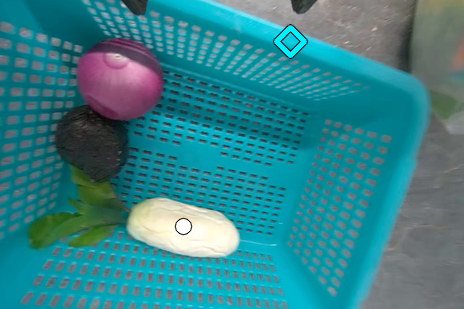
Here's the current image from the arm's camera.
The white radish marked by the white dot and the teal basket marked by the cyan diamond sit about 20 centimeters from each other.
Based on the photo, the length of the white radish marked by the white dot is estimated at 13 centimeters.
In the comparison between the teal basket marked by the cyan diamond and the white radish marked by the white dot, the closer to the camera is the teal basket.
